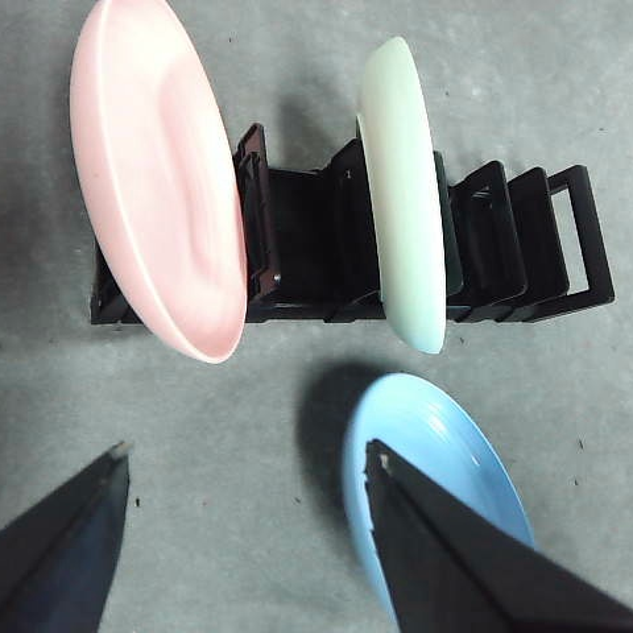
Query: to point at the pink plate seen at 149,137 how must the gripper move in left right and up down
In inches, please. A rough figure will do. Just the number. Use signs: + is right and down.
Result: (-2, -2)
Query: Figure out the distance from the fingertips to the blue plate seen at 404,412. In inches, please. A rough figure will do. Just the number.
Result: 14
Query: Along the tool's pointing axis, how far past the tip is the pink plate seen at 149,137 (inches)? A rough figure will do. Just the number.
Result: 10
